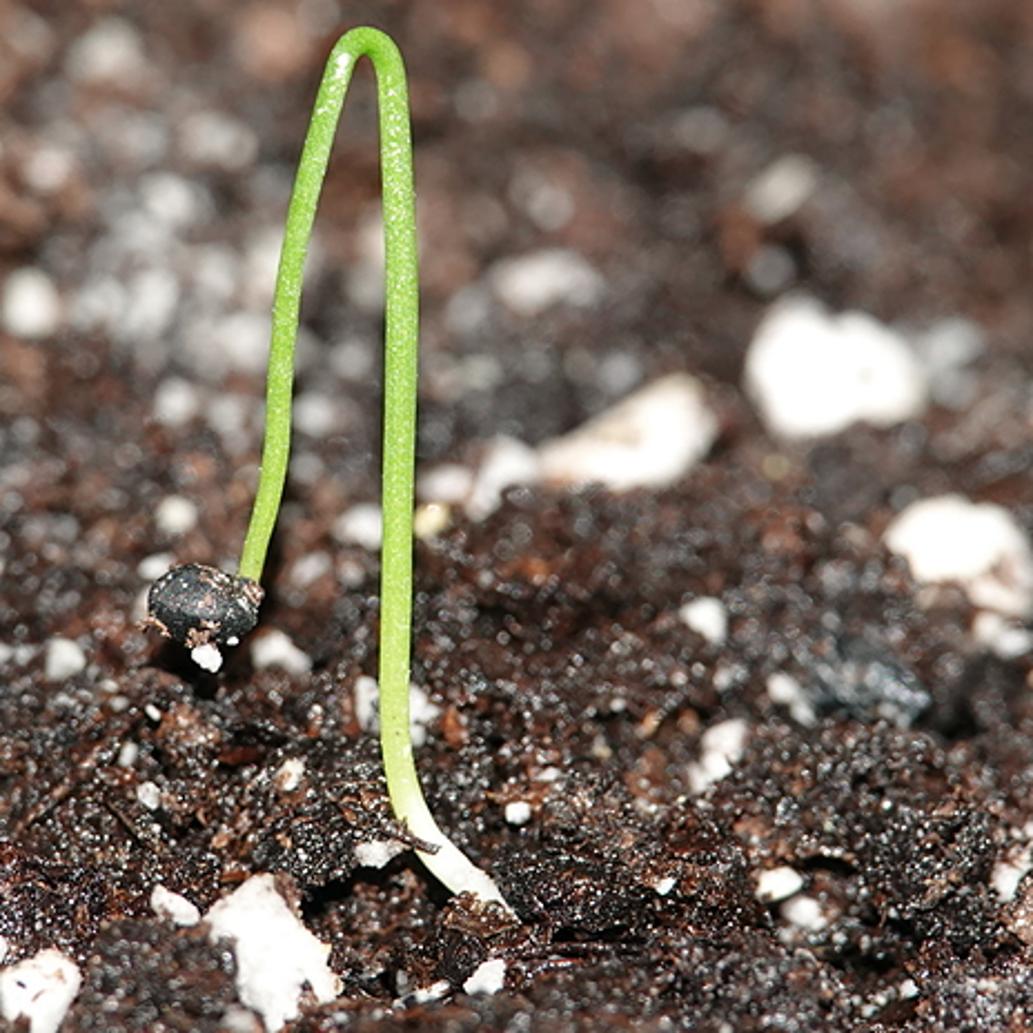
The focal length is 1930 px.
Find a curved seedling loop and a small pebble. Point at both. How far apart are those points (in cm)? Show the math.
Curved seedling loop: pixel (392, 417), depth ≈ 4.6 cm
Small pebble: pixel (831, 370), depth ≈ 5.9 cm
Gap across the image ≈ 1.3 cm
Depth gap = 5.9 - 4.6 = 1.3 cm
Total distance = √(gap across the image² + depth gap²) = √(1.3² + 1.3²) = 1.8 cm
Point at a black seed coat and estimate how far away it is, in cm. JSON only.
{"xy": [203, 606], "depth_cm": 4.7}
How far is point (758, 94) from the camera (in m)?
0.066
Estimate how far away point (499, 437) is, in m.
0.057
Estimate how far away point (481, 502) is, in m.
0.054
